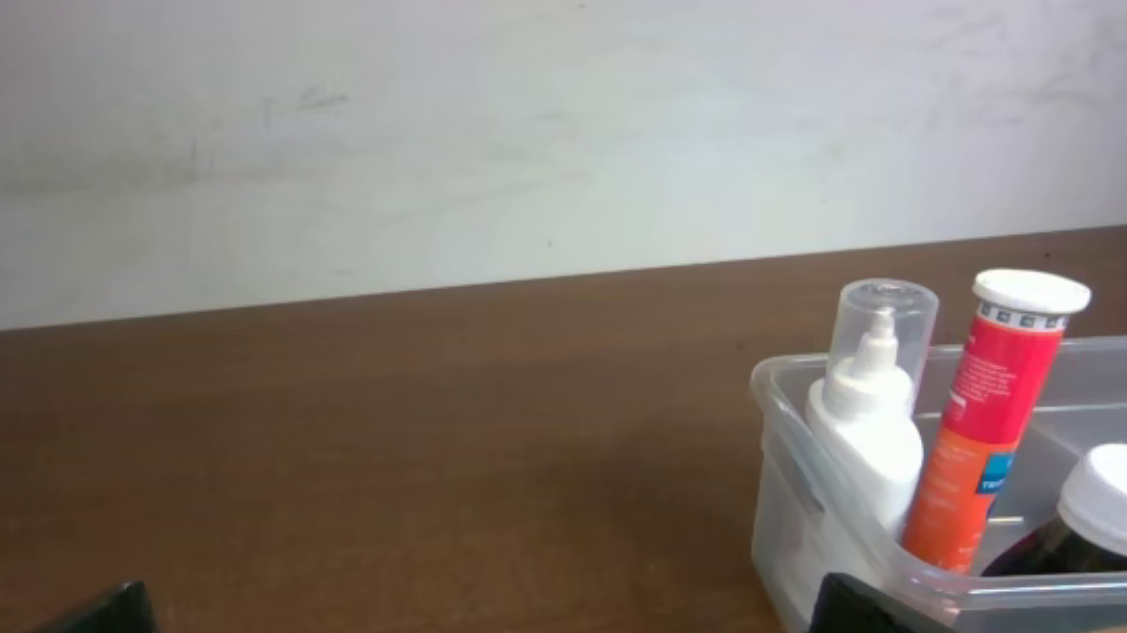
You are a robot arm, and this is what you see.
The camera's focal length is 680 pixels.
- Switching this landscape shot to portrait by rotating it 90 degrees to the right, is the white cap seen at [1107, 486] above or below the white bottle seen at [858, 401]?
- Below
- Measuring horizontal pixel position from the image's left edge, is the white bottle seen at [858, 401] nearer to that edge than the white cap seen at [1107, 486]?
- Yes
